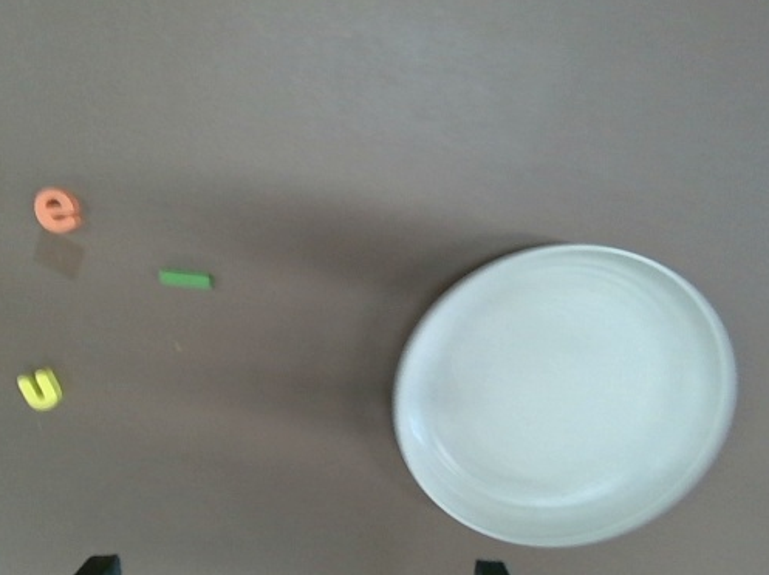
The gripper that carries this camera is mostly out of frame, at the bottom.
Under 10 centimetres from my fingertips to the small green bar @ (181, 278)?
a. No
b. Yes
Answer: a
